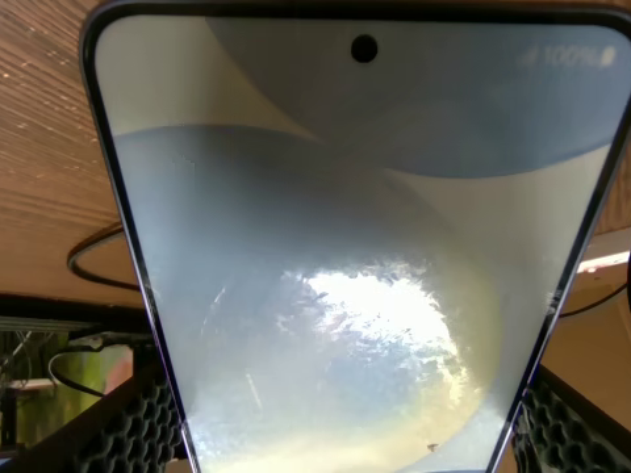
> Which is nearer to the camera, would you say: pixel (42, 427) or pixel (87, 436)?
pixel (87, 436)
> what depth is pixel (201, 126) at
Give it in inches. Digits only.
2.5
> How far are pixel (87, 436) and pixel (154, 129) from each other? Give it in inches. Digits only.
1.8
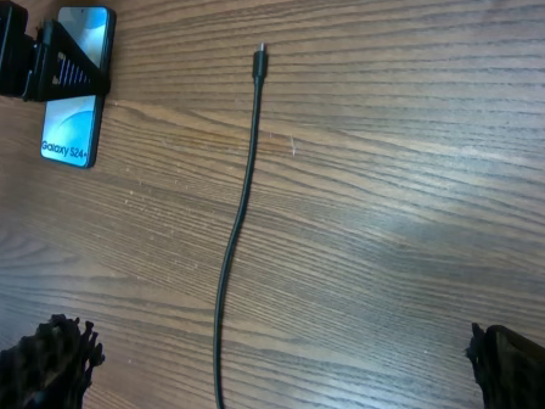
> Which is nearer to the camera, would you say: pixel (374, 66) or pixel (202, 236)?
pixel (374, 66)
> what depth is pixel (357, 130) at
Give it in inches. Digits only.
11.2
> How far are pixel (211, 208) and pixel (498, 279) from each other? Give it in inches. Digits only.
8.8
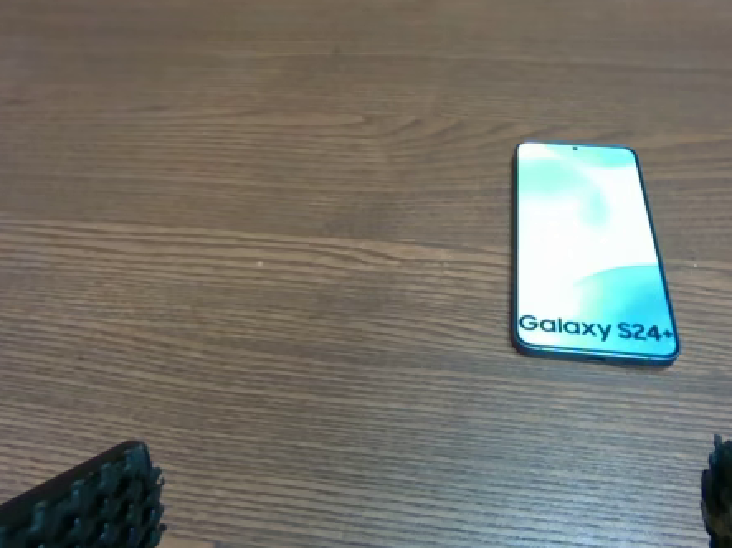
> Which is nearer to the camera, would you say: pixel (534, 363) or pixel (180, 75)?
pixel (534, 363)
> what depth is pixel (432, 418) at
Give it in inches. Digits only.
8.9
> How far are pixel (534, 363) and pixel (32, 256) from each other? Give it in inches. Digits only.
10.8
